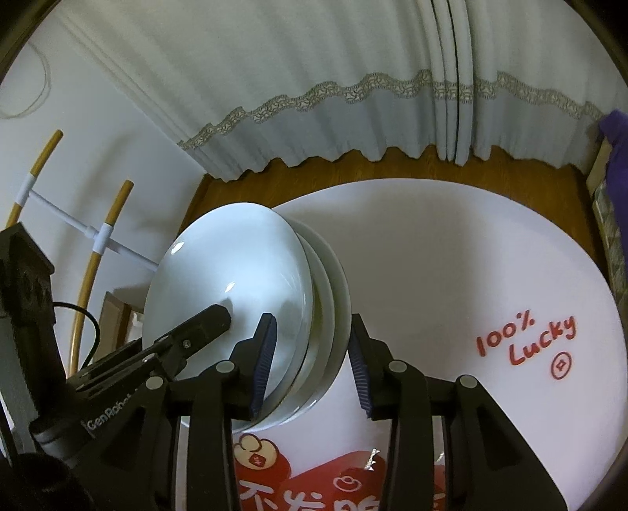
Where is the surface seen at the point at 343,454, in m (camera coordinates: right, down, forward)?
(0.024, 0.139, 0.129)

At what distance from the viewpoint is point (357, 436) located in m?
0.132

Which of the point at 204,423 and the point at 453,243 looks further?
the point at 453,243

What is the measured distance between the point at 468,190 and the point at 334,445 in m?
0.223

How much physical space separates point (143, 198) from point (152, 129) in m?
0.447

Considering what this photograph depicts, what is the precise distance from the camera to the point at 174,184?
4.512 feet

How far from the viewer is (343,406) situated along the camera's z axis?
146 millimetres

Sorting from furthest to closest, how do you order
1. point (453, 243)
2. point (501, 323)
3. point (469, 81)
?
point (469, 81) > point (453, 243) > point (501, 323)

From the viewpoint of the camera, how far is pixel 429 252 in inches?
6.36

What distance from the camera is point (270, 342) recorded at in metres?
0.099

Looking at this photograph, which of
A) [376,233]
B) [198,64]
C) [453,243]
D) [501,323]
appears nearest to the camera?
[501,323]

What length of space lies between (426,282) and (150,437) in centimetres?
17.3

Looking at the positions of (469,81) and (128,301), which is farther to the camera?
(128,301)

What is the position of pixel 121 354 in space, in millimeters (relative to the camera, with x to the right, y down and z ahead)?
(-128, 65, 118)

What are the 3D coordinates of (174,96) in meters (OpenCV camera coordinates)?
(-0.652, -0.785, 0.847)

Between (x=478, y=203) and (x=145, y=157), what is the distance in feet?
5.244

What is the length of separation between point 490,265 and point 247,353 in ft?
0.545

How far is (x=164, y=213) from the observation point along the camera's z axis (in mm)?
1342

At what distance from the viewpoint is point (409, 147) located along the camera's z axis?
0.929 m

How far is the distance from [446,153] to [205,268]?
105.4 cm

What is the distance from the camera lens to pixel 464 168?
85.6cm

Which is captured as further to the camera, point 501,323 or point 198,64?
point 198,64

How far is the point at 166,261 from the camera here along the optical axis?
156 millimetres
